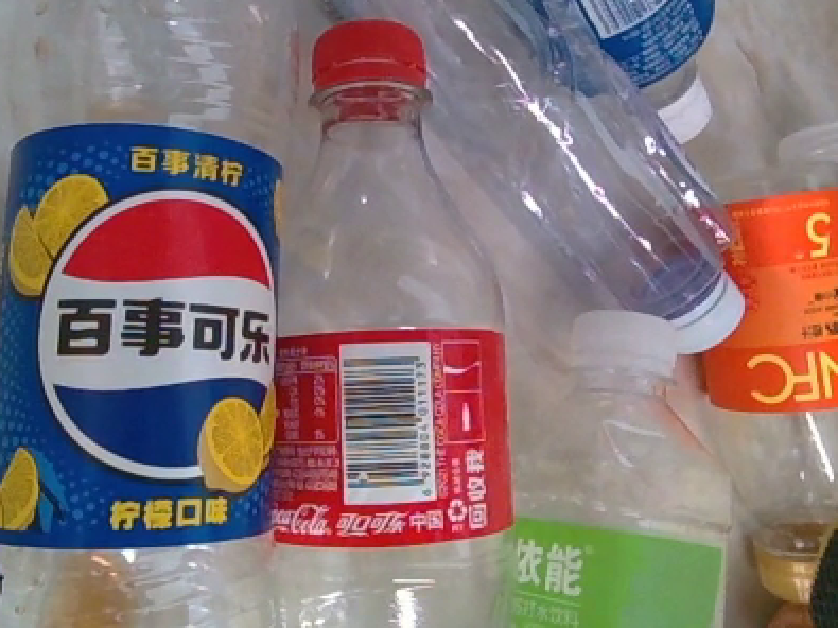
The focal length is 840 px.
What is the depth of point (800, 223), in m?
0.29
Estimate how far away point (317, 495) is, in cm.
17.8
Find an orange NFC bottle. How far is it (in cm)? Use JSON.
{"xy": [792, 306], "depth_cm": 28.7}
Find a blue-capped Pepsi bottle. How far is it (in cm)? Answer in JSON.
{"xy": [138, 306], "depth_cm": 15.2}
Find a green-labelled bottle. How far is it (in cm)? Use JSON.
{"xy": [643, 603], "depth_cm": 21.6}
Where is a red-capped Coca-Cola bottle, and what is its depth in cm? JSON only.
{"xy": [385, 433], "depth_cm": 17.7}
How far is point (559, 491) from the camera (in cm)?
23.4
